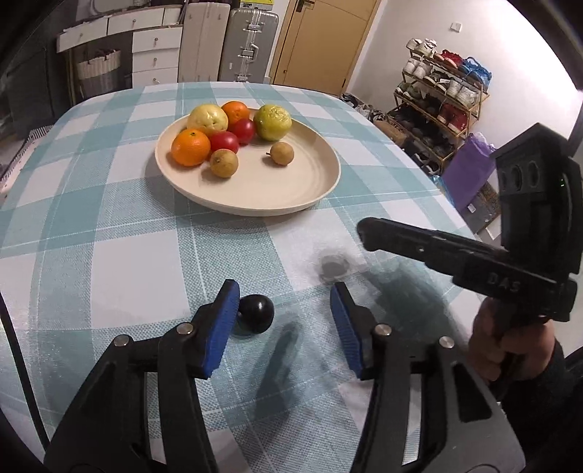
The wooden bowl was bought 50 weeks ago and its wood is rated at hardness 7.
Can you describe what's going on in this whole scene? A black gripper reaches over a table with a checked cloth, near a small dark round object. A wide bowl of assorted fruit sits further back, and a hand on the right holds another black device. Behind the table are white drawers, suitcases, a door and a rack of shoes.
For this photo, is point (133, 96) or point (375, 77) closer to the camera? point (133, 96)
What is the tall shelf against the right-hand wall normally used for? Storing shoes
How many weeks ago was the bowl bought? The bowl was bought 50 weeks ago.
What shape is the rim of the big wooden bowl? Round
